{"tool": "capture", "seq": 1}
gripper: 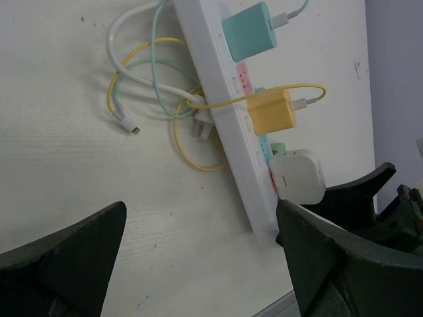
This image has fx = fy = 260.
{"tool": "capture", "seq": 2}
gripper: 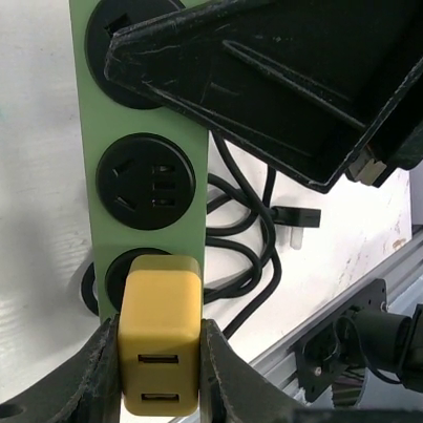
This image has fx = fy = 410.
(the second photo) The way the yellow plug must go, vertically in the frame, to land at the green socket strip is up.
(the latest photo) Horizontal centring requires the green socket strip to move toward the right.
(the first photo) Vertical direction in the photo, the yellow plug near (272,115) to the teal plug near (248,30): up.
